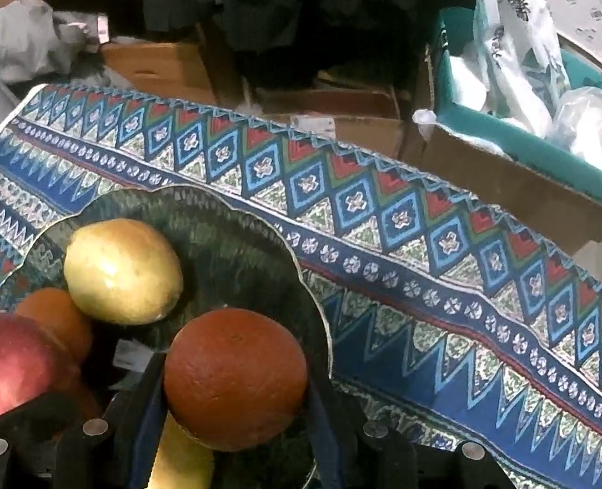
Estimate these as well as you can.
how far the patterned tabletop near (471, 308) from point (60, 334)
approx. 250 millimeters

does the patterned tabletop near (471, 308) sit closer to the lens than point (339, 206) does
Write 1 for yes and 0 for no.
1

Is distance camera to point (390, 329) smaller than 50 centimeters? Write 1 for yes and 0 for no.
1

